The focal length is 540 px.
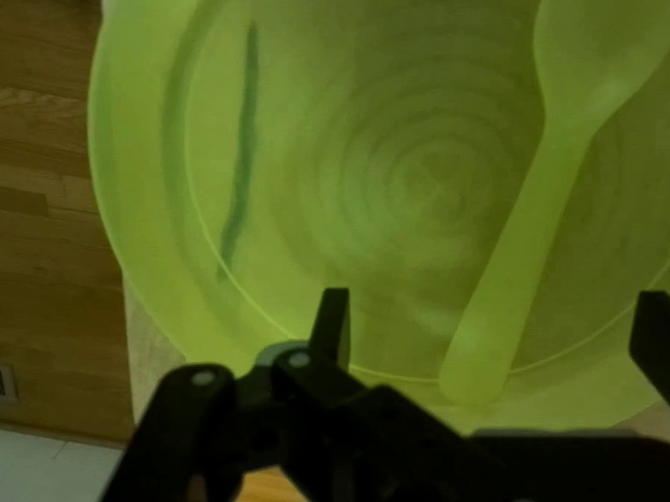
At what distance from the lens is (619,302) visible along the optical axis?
0.17 m

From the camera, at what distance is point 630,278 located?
6.52 inches

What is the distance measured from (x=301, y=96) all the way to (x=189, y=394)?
0.284 ft

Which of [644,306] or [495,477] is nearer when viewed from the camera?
[495,477]

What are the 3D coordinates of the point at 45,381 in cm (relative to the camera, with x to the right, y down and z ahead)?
(-77.7, 35.3, 155.4)

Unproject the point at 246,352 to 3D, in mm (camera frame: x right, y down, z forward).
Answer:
(-30, 35, 189)

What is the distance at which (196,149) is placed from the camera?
163 millimetres

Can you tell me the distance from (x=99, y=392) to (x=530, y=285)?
1610 millimetres

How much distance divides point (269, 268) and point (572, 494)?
0.400 feet

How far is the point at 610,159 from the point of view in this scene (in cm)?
14.8

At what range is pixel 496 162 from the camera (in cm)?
15.4

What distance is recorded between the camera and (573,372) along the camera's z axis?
18.0cm

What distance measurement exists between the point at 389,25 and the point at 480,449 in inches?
4.24

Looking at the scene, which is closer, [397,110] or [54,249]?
[397,110]

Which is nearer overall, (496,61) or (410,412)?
(410,412)

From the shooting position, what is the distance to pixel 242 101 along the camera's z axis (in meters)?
0.15

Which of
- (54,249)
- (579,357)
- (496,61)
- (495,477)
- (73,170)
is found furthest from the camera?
(54,249)

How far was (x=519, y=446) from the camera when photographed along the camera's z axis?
0.09 metres

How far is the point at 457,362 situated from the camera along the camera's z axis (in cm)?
18.4

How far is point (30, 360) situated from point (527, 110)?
165.1 centimetres

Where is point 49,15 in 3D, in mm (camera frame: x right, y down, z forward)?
(-530, -442, 1074)

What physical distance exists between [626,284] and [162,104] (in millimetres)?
149

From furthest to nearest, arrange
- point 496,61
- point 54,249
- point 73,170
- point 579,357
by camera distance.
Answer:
point 54,249, point 73,170, point 579,357, point 496,61
